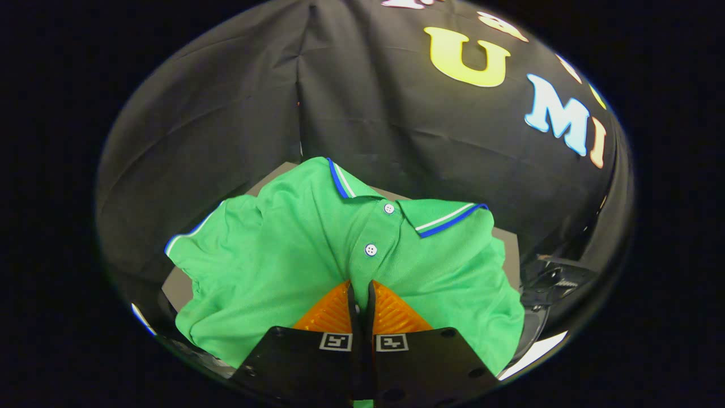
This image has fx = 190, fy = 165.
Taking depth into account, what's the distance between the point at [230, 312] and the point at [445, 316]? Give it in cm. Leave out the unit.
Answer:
17.3
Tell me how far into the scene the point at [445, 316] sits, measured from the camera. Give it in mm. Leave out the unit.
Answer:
108
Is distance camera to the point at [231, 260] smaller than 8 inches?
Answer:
yes
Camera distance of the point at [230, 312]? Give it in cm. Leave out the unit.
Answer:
9.9
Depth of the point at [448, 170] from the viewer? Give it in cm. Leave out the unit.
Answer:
70.4
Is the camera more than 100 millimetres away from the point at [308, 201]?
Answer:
yes
